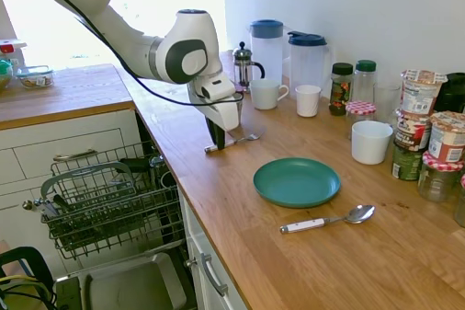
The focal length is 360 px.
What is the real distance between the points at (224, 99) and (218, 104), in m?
0.020
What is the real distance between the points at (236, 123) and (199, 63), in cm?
16.0
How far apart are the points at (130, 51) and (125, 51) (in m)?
0.011
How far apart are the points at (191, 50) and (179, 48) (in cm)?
2.4
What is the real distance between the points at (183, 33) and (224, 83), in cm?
13.9
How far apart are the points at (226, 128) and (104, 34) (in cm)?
30.3
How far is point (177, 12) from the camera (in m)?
0.738
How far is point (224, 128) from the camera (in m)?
0.834
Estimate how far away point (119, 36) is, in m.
0.710
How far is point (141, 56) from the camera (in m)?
0.725
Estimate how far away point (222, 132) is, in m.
0.918
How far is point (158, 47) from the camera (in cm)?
70.2
